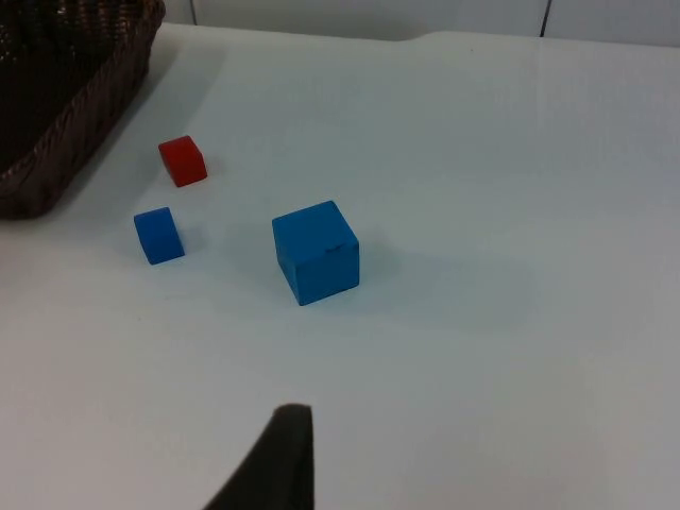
How far does the large blue block at <316, 252> lie from the point of view of this shot in inches? Answer in a sentence.
Answer: That's 17.8 in.
What's the depth to the point at <592, 406> in inches? Answer in a sentence.
Answer: It's about 16.7 in away.
I'd like the distance from the camera to the point at <155, 193>. [inches] Answer in a sentence.
Answer: That's 22.3 in.
how far apart the large blue block at <316, 252> and the point at <638, 300>
[inches] Tell me briefly.
Answer: About 9.5 in apart.
how far away is the point at <220, 218> from the camera in this shot
[inches] Tell me briefly.
Answer: Maybe 21.5 in.
Where along the depth axis is the point at <638, 300>, counting from the camera in inches? Tell me briefly.
Answer: Somewhere near 19.0 in.
Please verify whether the lens is less than 8 in from the point at <650, 455>.
Answer: no
The point at <147, 187> vs the point at <519, 459>: is the first one nearer the camera?
Answer: no
